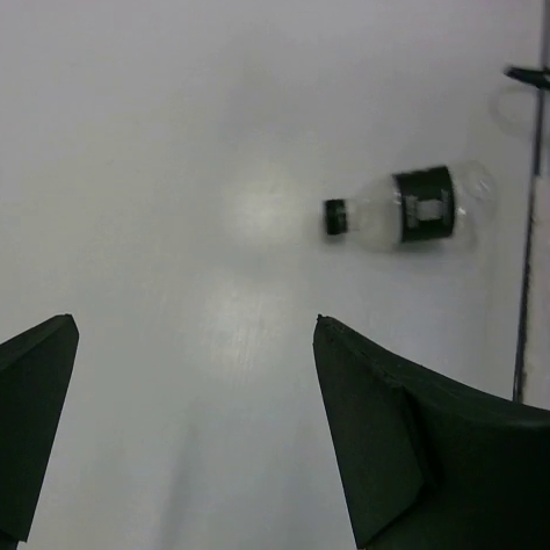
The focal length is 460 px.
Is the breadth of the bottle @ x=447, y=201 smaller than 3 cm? no
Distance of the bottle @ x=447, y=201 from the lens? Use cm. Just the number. 35.6
